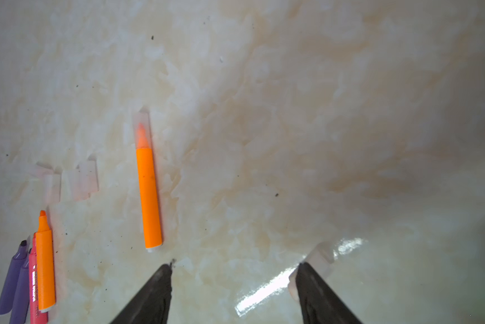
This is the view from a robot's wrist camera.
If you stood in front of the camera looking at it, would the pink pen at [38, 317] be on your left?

no

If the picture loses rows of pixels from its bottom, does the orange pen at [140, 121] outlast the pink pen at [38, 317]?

yes

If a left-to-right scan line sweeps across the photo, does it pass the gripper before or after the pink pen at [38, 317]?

after

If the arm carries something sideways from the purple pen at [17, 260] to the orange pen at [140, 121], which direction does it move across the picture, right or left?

right

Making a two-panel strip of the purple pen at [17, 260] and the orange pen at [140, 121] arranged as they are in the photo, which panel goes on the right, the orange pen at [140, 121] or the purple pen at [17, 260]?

the orange pen

